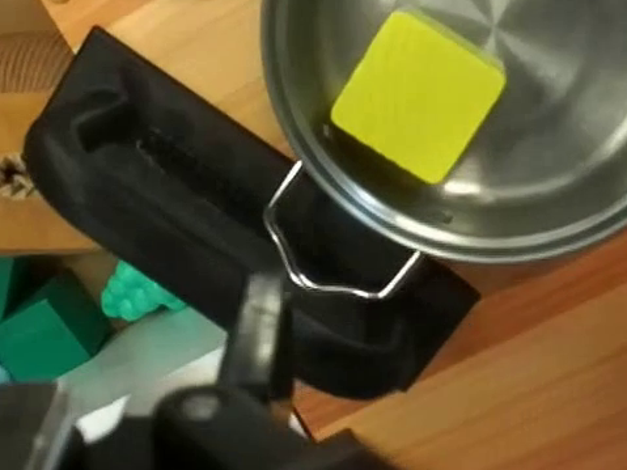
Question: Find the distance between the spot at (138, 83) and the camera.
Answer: It's 25.9 cm away.

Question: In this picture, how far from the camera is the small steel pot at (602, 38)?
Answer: Estimated at 23.8 cm.

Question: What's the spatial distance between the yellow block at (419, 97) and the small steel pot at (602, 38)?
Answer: They're about 5.3 cm apart.

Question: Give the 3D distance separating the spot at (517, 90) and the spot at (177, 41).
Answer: Looks like 9.2 cm.

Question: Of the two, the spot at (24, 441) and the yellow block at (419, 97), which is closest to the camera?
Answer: The spot at (24, 441) is closer to the camera.

